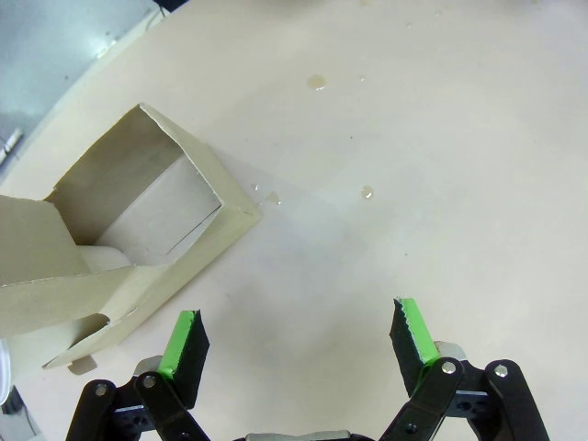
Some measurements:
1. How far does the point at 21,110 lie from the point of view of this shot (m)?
1.442 m
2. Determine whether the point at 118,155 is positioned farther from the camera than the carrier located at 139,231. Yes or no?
No
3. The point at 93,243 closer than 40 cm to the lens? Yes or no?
Yes
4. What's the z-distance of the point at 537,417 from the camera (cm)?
6.1 cm
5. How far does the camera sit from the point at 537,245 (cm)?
21.4 cm
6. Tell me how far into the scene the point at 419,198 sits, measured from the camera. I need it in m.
0.231 m
